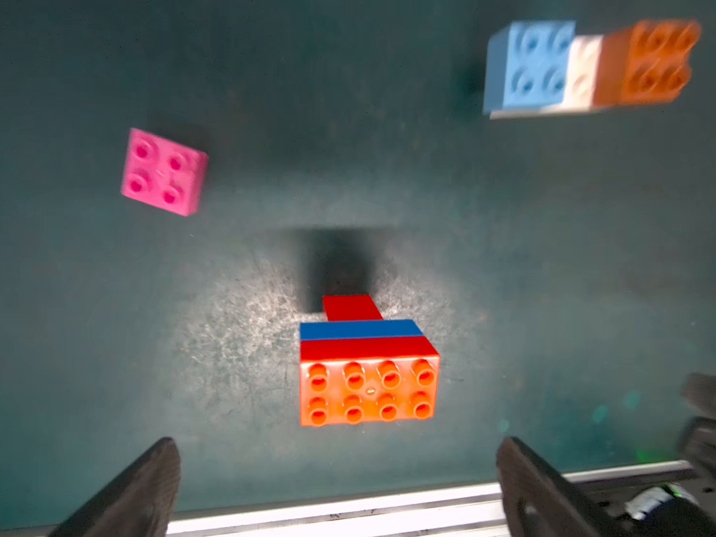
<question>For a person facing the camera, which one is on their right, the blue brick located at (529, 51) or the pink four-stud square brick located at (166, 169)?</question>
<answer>the pink four-stud square brick</answer>
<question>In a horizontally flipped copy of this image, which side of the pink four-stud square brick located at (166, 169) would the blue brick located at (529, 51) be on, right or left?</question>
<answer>left</answer>
